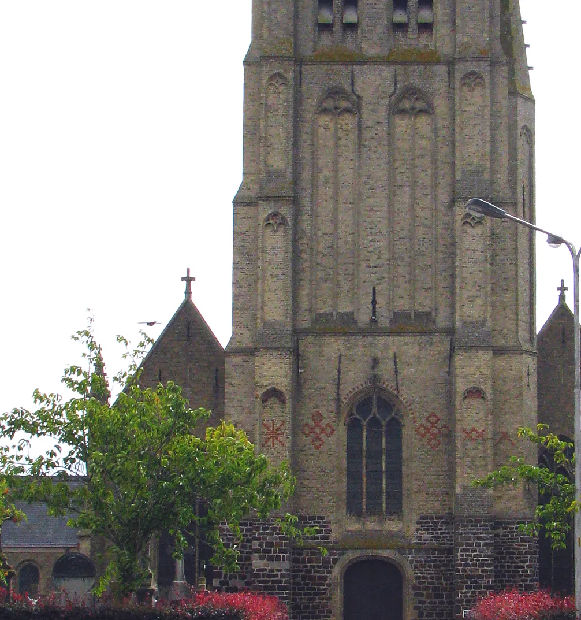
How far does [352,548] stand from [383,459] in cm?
255

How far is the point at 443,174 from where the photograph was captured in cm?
4503

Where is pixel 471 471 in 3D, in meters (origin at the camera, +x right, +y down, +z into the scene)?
(4.83, 4.31, 43.20)

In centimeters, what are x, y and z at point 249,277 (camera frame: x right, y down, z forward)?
(-112, -91, 4469)

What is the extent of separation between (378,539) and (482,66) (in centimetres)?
1338

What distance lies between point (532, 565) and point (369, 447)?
17.7 feet

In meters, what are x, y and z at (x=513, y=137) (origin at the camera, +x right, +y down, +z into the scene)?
(6.35, -4.91, 45.51)

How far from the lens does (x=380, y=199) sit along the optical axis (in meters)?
45.0

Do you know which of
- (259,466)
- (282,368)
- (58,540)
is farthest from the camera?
(58,540)

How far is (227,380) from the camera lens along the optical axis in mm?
44292

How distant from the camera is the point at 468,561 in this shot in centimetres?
4281

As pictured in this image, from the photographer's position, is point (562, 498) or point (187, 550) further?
point (187, 550)

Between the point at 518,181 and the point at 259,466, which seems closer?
the point at 259,466

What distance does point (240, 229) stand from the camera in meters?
44.9

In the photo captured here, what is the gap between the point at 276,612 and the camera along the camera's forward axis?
119ft

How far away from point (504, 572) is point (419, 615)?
2529 millimetres

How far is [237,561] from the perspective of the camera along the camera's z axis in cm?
3941

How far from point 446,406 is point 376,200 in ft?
19.8

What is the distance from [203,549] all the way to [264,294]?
7.90m

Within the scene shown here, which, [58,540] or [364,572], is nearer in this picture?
[364,572]

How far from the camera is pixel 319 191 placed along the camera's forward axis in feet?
148

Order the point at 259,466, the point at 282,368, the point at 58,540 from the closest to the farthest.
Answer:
the point at 259,466 < the point at 282,368 < the point at 58,540

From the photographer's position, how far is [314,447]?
145 ft
